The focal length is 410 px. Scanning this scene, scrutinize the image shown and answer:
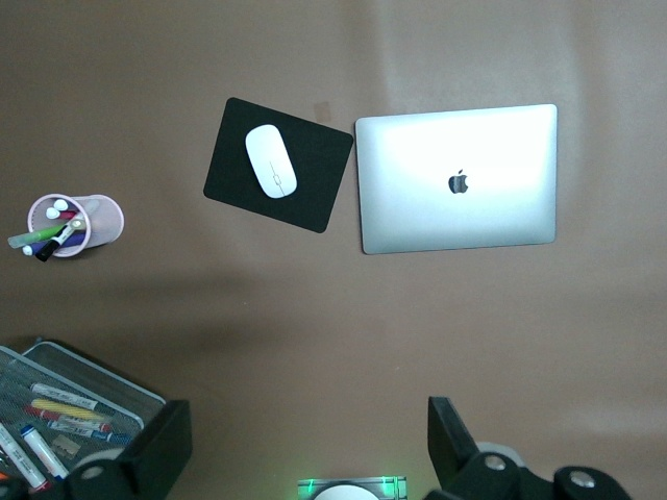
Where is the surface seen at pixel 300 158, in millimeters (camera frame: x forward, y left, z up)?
(631, 56, 150)

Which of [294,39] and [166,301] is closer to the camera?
[294,39]

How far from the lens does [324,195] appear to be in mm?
640

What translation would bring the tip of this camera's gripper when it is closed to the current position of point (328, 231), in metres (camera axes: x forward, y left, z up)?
(0.485, 0.002, 0.099)

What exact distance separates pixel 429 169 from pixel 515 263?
204 millimetres

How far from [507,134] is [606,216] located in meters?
0.203

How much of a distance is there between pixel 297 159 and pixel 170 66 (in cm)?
24.2

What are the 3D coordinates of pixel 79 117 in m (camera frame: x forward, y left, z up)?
(0.638, 0.410, 0.219)

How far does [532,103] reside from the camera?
602 millimetres

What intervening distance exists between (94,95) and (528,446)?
926 millimetres

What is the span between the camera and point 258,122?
0.626 meters

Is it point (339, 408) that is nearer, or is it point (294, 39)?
point (294, 39)

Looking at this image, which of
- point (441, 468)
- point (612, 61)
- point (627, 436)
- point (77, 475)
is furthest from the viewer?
point (627, 436)

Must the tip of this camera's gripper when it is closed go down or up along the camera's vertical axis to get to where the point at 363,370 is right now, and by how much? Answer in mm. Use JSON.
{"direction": "down", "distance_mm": 135}

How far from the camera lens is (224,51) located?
611 mm

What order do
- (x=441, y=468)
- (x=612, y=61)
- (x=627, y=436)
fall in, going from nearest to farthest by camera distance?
(x=441, y=468) < (x=612, y=61) < (x=627, y=436)

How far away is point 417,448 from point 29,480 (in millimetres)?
589

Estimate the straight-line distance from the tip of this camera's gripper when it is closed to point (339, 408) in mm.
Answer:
574

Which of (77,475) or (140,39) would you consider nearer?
(77,475)

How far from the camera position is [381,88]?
1.998 feet

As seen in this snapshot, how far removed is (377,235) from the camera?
64.1cm

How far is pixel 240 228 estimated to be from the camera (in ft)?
2.152

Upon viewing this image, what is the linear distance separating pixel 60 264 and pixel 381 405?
59.9 centimetres

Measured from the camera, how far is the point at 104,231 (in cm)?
62.6

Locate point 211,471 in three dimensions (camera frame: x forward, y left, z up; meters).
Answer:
(0.733, 0.230, -0.397)

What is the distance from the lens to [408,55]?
1.965 ft

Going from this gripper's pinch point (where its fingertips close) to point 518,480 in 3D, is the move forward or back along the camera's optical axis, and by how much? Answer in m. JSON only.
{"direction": "back", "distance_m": 0.066}
